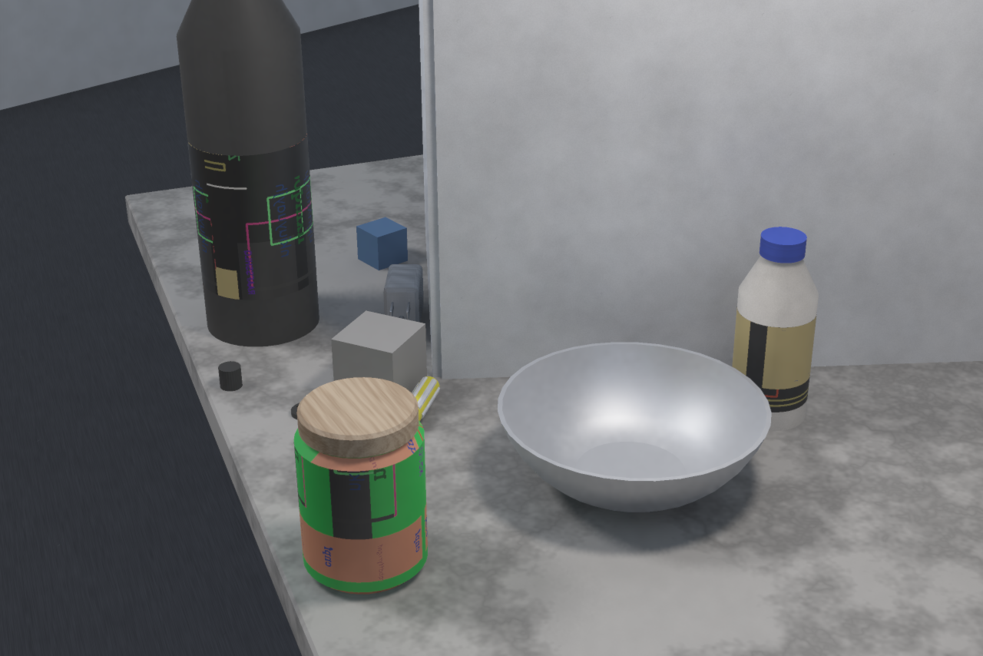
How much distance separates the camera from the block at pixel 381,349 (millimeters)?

1002 mm

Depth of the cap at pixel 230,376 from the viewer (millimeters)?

1044 mm

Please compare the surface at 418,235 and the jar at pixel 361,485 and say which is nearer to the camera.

The jar at pixel 361,485

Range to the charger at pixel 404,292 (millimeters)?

1113 mm

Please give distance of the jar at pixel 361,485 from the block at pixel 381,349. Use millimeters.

215 mm

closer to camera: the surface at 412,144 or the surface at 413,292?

The surface at 413,292

